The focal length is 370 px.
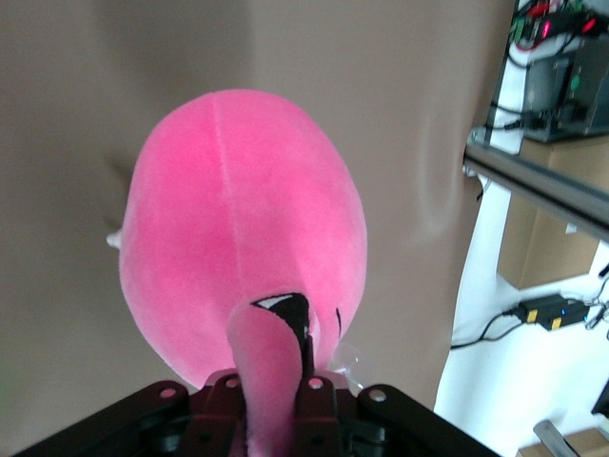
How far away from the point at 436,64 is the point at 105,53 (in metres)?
0.441

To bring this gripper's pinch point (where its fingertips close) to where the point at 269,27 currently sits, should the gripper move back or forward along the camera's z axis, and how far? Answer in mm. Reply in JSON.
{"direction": "forward", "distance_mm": 295}

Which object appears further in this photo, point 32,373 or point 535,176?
point 32,373

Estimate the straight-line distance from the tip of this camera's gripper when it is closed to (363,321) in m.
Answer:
0.589

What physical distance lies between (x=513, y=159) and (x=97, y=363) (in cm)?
76.2

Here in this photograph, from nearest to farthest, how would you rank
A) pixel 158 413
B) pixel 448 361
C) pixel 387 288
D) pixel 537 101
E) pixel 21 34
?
pixel 158 413
pixel 21 34
pixel 537 101
pixel 387 288
pixel 448 361

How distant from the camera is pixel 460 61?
1.765ft

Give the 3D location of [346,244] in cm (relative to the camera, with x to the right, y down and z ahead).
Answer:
(1.9, 0.6, 17.9)

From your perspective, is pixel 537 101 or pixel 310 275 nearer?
pixel 310 275

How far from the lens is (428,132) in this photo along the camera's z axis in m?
0.580

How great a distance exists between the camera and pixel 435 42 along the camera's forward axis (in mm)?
518

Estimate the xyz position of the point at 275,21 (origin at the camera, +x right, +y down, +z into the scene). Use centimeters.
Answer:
(-4.0, -26.4, 45.7)

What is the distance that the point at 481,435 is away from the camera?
1.017 meters

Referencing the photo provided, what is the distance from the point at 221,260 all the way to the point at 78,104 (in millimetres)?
431

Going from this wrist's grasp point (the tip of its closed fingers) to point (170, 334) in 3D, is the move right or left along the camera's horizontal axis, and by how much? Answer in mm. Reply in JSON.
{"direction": "left", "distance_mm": 47}

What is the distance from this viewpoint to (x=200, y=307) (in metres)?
0.153

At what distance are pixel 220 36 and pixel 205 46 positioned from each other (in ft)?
0.073

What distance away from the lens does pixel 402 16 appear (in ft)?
1.609

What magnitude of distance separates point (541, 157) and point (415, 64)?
280mm

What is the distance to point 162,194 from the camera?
0.551 ft

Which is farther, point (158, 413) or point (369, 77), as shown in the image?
point (369, 77)

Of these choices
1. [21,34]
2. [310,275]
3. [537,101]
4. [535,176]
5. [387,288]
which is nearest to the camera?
[310,275]

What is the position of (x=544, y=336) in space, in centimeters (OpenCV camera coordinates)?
(57.7, 25.3, 88.9)

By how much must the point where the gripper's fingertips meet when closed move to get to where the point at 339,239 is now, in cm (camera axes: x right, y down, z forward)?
(2.5, -5.9, 1.1)

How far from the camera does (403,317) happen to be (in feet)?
2.455

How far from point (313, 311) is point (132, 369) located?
2.092 ft

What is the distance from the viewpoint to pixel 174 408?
107 mm
